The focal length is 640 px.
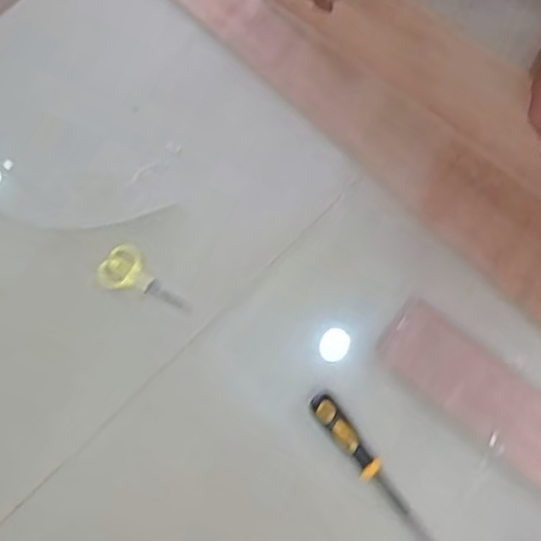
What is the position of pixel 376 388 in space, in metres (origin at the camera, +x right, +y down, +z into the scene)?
(0.127, 0.136, 0.777)

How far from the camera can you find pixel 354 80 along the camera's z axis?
82.5cm

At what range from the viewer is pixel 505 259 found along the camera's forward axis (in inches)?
30.19

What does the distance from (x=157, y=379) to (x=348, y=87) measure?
1.425 feet

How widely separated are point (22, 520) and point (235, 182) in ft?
1.46

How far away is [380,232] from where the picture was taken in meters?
0.82

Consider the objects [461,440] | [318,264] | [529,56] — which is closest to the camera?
[529,56]

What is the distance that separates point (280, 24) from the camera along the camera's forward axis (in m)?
0.86

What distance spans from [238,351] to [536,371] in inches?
14.20

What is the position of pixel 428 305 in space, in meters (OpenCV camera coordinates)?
(0.194, 0.042, 0.779)

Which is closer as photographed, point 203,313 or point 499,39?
point 499,39

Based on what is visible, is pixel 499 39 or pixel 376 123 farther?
pixel 376 123

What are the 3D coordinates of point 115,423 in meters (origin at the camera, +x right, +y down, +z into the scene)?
(-0.174, 0.172, 0.845)

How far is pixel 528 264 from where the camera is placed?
0.76 metres

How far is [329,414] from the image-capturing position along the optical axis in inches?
30.53

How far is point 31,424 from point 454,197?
0.58m

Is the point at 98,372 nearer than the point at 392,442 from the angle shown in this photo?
No

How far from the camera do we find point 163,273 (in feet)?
2.80

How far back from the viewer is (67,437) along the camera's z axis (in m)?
0.85

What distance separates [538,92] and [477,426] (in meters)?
0.41

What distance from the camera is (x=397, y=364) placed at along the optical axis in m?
0.78

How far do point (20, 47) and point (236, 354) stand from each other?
532mm

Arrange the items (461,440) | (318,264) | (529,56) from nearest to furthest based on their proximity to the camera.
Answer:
(529,56), (461,440), (318,264)
